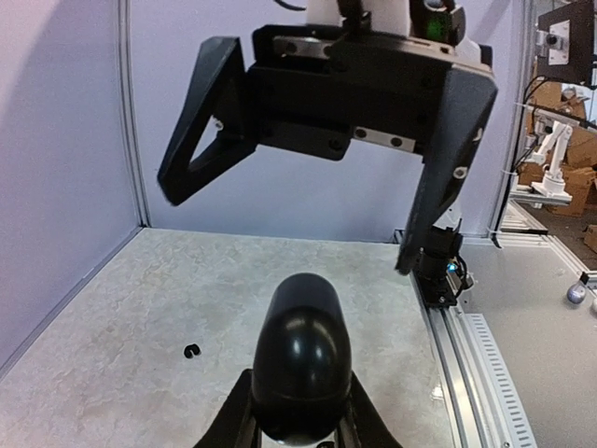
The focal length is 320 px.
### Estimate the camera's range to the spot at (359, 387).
approx. 79 mm

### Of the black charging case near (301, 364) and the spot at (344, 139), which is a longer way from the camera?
the spot at (344, 139)

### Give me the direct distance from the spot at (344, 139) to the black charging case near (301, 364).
approx. 120 mm

